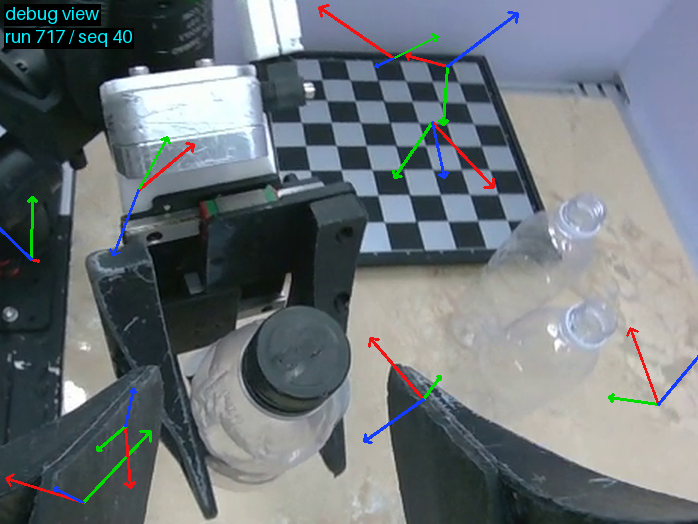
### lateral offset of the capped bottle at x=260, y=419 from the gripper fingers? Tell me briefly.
0.005 metres to the left to line up with the capped bottle at x=260, y=419.

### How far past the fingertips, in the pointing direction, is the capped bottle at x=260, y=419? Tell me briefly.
Approx. 0.016 metres.

